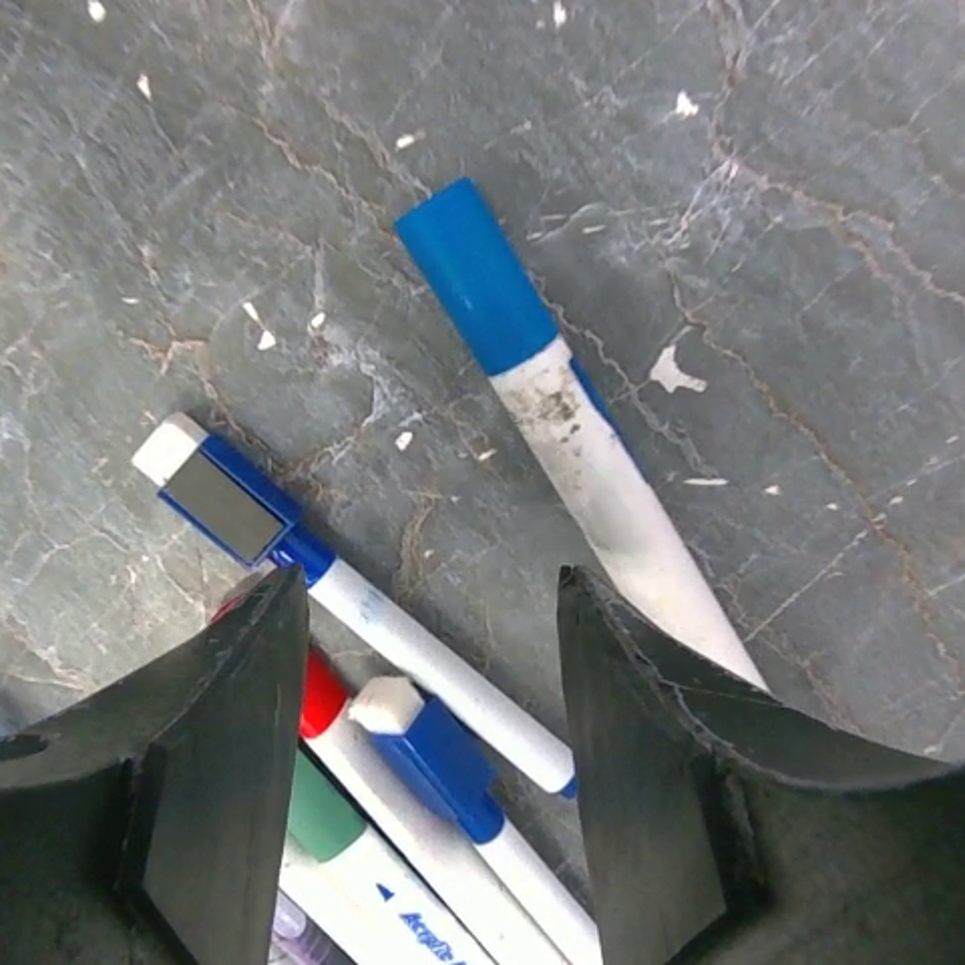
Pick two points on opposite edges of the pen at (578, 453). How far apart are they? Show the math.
Physical size ≈ 1.4 cm
Edge pixels: (547, 473), (616, 431)
Size in the image = sqrt((616 - 547)^2 + (473 - 431)^2) = 81 px
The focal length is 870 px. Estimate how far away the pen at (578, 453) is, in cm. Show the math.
Depth = focal length * physical size / size in the image = 870 * 1.4 / 81 = 15.0 cm
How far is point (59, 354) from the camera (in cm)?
16.1
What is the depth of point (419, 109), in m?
0.149
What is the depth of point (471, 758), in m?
0.176
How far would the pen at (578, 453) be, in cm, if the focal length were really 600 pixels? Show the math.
Depth = focal length * physical size / size in the image = 600 * 1.4 / 81 = 10.4 cm
